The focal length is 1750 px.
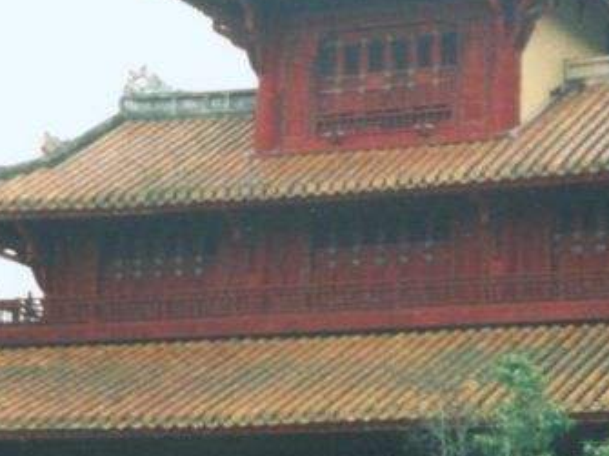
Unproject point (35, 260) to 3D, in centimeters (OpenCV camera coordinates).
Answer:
(-388, 48, 2571)

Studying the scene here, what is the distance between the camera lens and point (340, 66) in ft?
83.1

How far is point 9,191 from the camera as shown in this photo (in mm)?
25510

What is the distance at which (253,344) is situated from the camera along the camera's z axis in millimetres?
23673

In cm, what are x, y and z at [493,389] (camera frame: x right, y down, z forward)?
(207, 177, 1908)

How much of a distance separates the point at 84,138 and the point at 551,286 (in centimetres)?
879

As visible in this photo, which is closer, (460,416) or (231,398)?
(460,416)

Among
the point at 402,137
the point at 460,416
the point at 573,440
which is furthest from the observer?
the point at 402,137

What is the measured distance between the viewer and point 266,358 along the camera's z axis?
902 inches

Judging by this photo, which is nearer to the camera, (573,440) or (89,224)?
(573,440)

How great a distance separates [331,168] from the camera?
24.2m

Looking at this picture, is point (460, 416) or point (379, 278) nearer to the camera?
point (460, 416)

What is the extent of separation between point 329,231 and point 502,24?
12.1ft

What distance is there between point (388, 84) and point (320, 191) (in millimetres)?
2517

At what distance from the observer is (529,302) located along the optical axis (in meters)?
22.3

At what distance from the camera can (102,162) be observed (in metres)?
26.6

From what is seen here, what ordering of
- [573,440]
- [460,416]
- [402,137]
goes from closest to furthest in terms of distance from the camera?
1. [460,416]
2. [573,440]
3. [402,137]

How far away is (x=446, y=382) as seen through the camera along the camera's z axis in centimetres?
2021

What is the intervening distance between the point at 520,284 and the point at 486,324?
687 mm

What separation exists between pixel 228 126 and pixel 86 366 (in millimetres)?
5157

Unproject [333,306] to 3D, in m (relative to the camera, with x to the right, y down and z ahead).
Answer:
(0.39, 1.05, 23.61)

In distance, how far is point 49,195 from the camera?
25.1 m

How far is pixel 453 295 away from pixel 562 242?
1.58 meters
